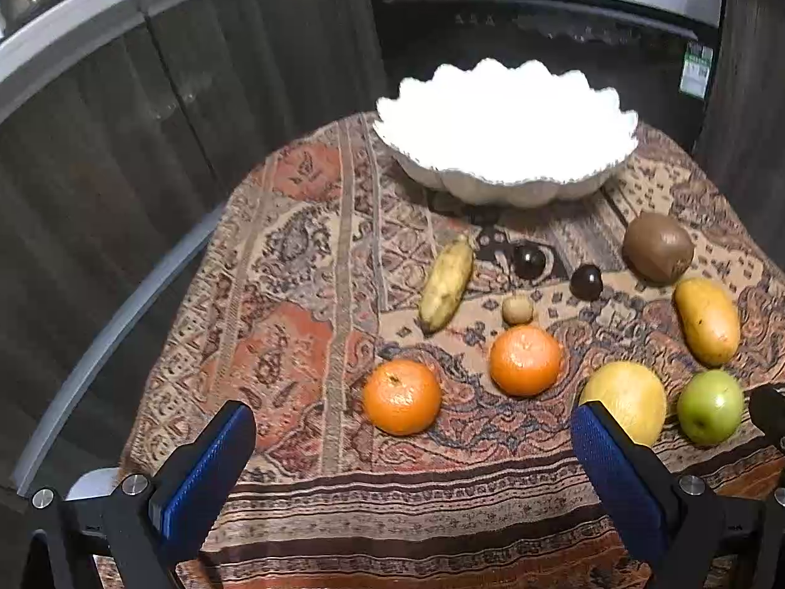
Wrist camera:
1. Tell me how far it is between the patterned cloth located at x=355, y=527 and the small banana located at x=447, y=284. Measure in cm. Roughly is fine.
18 centimetres
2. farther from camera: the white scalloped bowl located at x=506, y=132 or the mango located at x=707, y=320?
the white scalloped bowl
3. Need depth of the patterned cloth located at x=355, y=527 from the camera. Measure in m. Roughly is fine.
0.20 metres
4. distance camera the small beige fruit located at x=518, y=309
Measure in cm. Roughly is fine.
27 centimetres
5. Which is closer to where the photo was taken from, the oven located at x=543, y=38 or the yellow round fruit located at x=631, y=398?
the yellow round fruit
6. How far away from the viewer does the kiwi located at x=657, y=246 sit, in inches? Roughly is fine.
10 inches
